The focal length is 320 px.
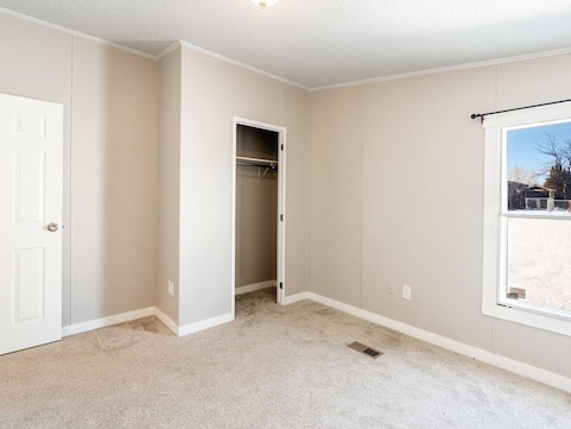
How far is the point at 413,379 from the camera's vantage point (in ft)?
8.00

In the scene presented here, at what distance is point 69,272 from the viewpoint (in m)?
3.06

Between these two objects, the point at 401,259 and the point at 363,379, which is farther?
the point at 401,259

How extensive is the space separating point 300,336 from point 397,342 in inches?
36.0

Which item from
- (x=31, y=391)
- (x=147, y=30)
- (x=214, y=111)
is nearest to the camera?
(x=31, y=391)

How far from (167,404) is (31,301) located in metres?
1.60

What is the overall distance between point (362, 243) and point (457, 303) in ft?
3.71

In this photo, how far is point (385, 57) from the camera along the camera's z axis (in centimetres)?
289

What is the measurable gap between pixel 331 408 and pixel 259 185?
307cm

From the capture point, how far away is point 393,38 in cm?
252

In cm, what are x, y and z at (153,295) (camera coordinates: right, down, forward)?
(-140, 86, 357)

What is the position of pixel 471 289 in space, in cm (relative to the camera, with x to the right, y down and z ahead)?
(169, 67, 282)

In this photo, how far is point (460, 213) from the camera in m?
2.86

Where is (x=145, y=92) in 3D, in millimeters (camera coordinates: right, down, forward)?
(-1442, -1275, 3344)

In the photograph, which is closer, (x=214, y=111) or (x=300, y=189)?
(x=214, y=111)

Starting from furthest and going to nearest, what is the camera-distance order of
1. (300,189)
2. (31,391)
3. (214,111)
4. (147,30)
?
(300,189) > (214,111) > (147,30) > (31,391)

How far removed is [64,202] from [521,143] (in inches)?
159

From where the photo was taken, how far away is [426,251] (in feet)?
10.2

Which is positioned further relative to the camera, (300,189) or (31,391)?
(300,189)

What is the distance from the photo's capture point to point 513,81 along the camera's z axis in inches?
100

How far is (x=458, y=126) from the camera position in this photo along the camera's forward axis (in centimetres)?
284

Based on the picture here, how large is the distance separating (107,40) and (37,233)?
185cm

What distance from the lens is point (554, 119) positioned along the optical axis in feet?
7.67
